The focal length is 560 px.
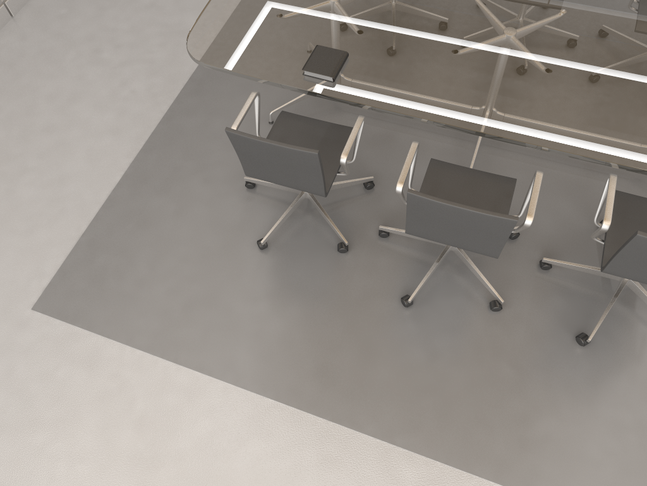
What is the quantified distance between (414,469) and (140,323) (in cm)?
148

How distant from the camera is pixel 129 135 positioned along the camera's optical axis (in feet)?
11.3

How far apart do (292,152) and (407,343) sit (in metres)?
1.06

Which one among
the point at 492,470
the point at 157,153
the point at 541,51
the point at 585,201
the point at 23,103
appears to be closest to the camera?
the point at 492,470

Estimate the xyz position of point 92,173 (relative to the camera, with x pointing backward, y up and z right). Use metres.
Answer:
(-3.31, 0.41, -1.37)

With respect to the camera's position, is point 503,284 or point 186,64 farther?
point 186,64

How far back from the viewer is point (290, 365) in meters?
2.64

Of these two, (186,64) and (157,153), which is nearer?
(157,153)

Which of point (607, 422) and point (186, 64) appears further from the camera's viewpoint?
point (186, 64)

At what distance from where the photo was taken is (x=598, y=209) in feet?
8.00

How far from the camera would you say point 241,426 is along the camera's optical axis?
252cm

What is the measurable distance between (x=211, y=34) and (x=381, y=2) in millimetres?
873

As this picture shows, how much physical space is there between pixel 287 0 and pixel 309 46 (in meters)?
0.37

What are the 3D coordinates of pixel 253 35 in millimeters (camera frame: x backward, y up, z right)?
(-2773, 1027, -345)

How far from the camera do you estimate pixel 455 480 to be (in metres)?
2.35

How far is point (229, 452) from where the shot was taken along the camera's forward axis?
2461 millimetres

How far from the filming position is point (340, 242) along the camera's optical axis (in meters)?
2.98

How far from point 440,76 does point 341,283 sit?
3.60 ft

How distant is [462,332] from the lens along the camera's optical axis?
268 centimetres

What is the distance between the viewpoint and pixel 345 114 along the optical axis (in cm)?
344

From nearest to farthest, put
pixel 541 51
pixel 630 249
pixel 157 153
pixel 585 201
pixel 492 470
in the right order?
1. pixel 630 249
2. pixel 492 470
3. pixel 541 51
4. pixel 585 201
5. pixel 157 153

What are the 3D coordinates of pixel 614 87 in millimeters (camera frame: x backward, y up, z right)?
(-2464, 682, 1280)

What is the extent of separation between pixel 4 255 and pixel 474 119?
8.34 ft
